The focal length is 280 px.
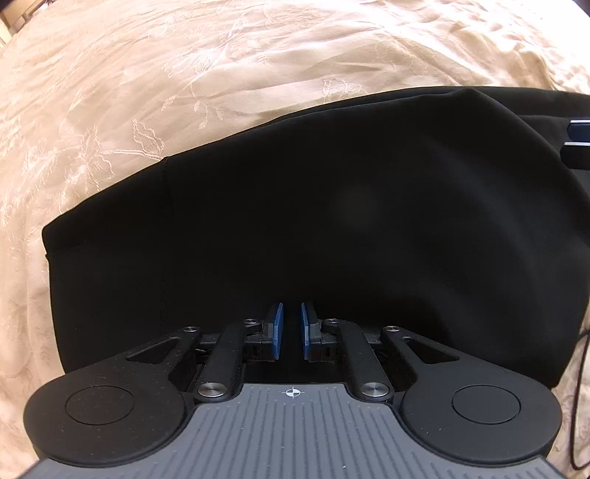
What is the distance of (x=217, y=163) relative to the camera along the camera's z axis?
146mm

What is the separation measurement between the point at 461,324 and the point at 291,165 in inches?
4.93

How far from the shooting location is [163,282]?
0.457 feet

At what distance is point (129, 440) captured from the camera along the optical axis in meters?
0.037

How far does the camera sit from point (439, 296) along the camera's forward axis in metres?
0.128

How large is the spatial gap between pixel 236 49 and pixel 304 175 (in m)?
0.158

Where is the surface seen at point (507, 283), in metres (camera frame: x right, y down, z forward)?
(0.124, 0.022, 0.122)

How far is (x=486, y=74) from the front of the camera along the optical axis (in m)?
0.182

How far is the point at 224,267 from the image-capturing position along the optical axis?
0.451 feet

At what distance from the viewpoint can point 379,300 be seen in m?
0.131

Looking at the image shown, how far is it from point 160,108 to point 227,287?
0.513 ft

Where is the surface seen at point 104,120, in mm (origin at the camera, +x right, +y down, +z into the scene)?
(-174, -115, 188)

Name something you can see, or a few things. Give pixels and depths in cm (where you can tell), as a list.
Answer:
- black pants (313, 206): 13.8 cm
- thin black cable (576, 398)

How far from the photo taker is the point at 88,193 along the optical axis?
169mm

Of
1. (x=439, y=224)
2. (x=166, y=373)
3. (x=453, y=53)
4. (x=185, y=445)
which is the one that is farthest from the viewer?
(x=453, y=53)

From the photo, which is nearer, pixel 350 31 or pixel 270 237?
pixel 270 237

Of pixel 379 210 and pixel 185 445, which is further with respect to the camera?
pixel 379 210

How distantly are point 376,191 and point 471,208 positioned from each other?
0.187ft
